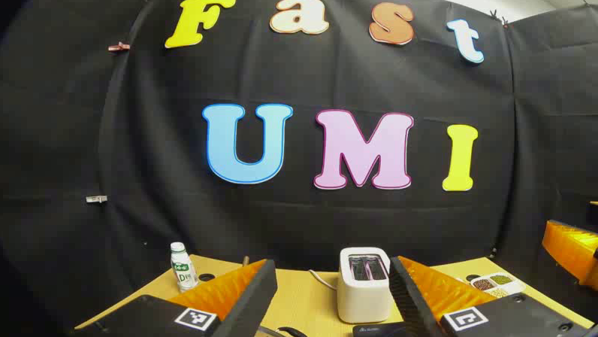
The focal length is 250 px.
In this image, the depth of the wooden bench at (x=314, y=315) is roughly 51cm.
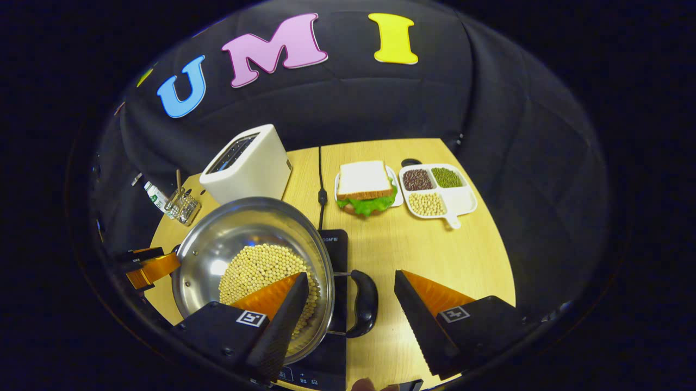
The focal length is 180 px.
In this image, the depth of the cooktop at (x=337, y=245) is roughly 25cm.
